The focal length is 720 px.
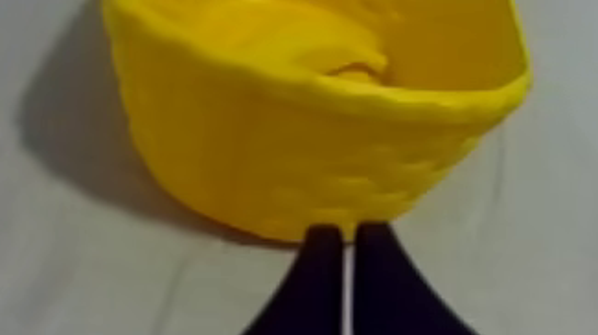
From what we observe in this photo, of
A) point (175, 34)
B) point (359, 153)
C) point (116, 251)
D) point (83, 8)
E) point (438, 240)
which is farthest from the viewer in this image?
point (83, 8)

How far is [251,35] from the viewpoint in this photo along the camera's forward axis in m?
0.457

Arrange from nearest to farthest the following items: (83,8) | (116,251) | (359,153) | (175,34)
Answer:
(175,34) < (359,153) < (116,251) < (83,8)

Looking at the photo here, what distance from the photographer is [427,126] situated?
28.2cm

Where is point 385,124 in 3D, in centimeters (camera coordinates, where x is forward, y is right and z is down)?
(27.6, 3.4, -1.7)

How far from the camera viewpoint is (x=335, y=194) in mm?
315

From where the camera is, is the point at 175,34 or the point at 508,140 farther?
the point at 508,140

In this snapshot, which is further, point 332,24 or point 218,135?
point 332,24

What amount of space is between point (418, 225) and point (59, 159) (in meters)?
0.198

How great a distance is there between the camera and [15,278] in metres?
0.308

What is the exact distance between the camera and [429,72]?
1.400 feet

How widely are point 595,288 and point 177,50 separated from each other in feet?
0.887

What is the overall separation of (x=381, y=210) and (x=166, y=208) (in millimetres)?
108

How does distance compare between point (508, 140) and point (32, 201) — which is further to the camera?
point (508, 140)

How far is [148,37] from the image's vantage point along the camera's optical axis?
10.62 inches

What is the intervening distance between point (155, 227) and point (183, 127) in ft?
0.234

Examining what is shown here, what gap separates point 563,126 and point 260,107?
0.966 ft

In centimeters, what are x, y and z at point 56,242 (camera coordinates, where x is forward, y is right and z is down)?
(32.7, -11.7, 3.7)

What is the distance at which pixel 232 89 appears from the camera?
27.0 cm

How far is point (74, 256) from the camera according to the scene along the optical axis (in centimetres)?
32.4

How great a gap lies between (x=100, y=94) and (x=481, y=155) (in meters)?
0.237

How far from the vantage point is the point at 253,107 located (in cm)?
27.5

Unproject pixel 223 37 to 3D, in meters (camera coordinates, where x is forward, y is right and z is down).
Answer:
(0.449, -0.049, -0.083)
